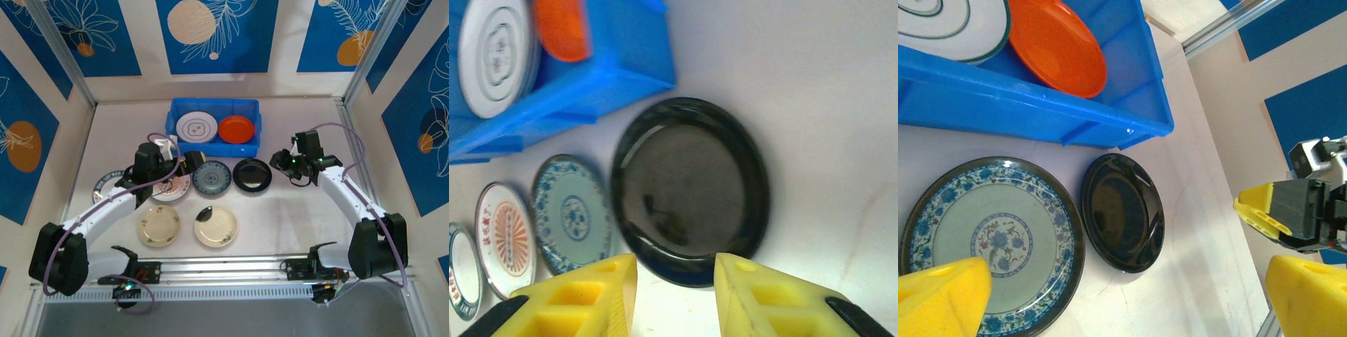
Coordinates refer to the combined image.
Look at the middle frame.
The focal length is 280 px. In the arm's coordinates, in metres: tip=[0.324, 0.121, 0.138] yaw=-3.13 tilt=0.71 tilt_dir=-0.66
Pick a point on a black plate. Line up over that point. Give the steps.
Black plate: pixel (691, 189)
Going straight down, the gripper lands at: (766, 214)
Offset right in the picture ≈ -0.063 m
Offset up in the picture ≈ 0.011 m
Picture right, in the arm's axes = (cos(yaw), sin(yaw)) = (cos(-3.13), sin(-3.13)) = (-1.000, -0.012)
Picture up, in the arm's axes = (-sin(yaw), cos(yaw)) = (0.012, -1.000)
Move = offset right · picture right + offset up · picture up = -0.063 · (-1.000, -0.012) + 0.011 · (0.012, -1.000) = (0.063, -0.010) m
Target = tip + move = (0.324, 0.121) + (0.063, -0.010) = (0.387, 0.111) m
Distance to move = √(0.063² + (-0.010)²) = 0.064 m
Lined up before the move (within 0.02 m)? 0.064 ≥ 0.02, so no
